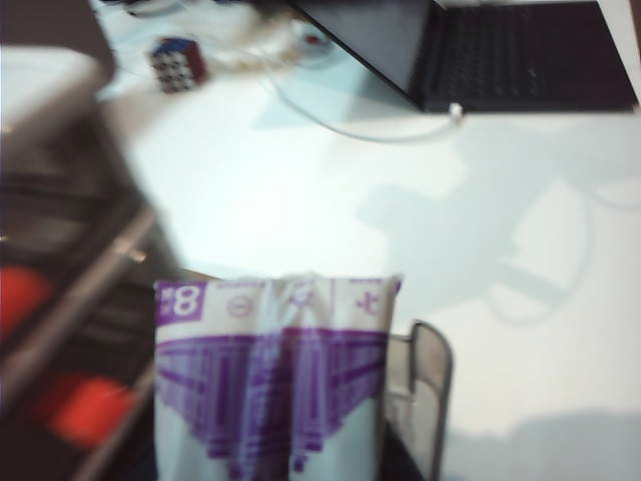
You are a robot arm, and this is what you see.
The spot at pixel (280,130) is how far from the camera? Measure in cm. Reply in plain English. It's 56.3 cm away.
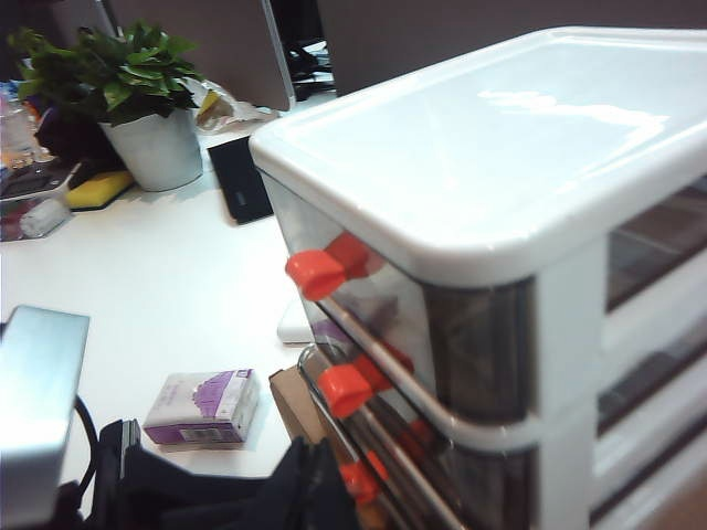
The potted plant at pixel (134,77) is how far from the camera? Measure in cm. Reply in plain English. It's 74.5 cm away.
